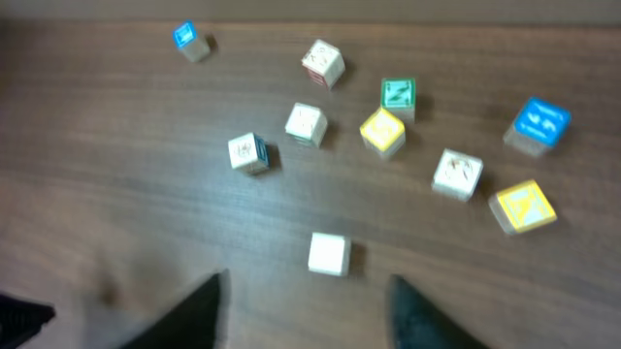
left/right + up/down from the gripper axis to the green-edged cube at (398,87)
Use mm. It's 83 millimetres right and 23 millimetres up.
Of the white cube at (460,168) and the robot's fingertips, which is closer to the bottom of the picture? The robot's fingertips are closer to the bottom edge than the white cube at (460,168).
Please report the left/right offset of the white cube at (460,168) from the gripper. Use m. For the white cube at (460,168): 0.124 metres right.
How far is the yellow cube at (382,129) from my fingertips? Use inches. Close to 8.5 inches.
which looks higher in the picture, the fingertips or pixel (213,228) Pixel (213,228) is higher in the picture.
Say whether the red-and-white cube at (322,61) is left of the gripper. No.
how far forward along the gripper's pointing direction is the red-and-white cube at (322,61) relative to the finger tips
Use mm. Roughly 269 millimetres ahead of the tips.
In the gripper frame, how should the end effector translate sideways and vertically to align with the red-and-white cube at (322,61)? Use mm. It's 14 millimetres right and 42 millimetres up.
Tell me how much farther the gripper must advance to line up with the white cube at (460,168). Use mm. The white cube at (460,168) is 164 millimetres ahead.
